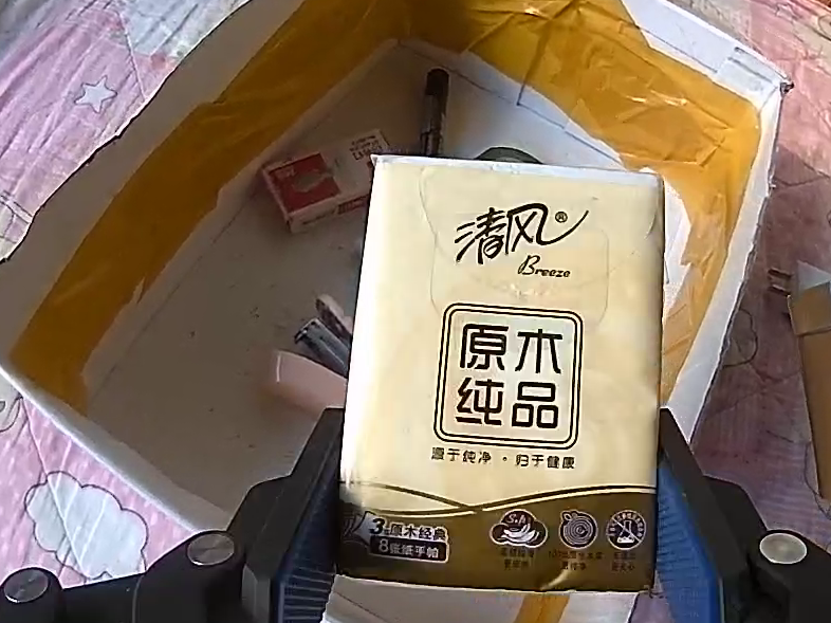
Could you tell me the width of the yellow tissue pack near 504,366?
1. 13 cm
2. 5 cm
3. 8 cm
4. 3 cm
2. 5 cm
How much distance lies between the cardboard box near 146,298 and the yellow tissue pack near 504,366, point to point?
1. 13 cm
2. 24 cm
2. 24 cm
